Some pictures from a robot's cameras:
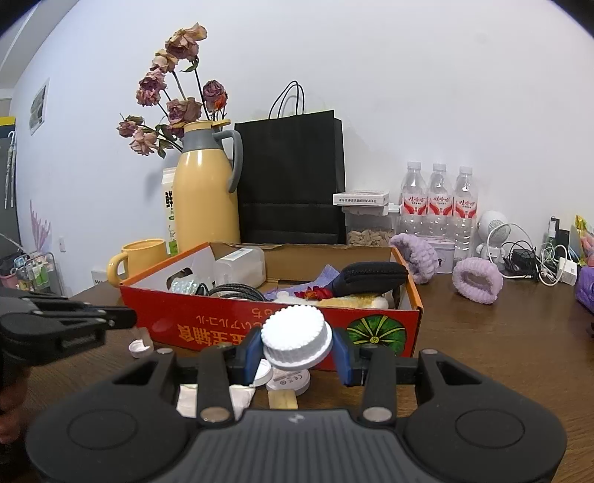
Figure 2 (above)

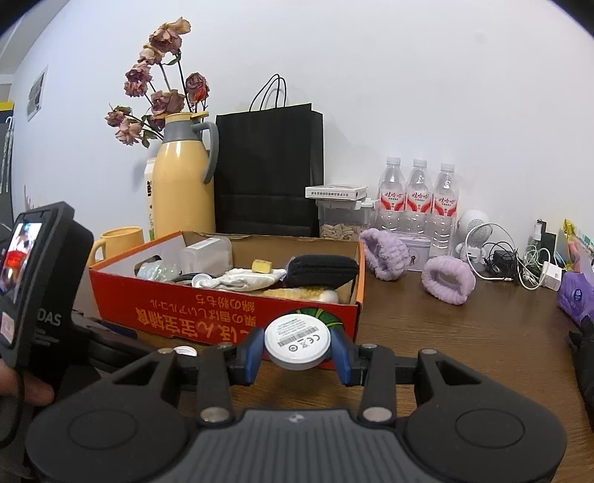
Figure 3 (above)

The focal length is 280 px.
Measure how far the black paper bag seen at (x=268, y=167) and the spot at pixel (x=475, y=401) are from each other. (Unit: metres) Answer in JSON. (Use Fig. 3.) {"value_m": 0.586}
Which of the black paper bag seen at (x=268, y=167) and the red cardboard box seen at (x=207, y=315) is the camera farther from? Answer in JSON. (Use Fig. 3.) {"value": "black paper bag"}
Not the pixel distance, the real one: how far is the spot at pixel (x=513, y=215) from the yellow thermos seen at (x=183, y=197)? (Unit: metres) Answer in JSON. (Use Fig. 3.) {"value_m": 0.755}
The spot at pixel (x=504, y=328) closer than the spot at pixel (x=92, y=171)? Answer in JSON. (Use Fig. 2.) {"value": true}
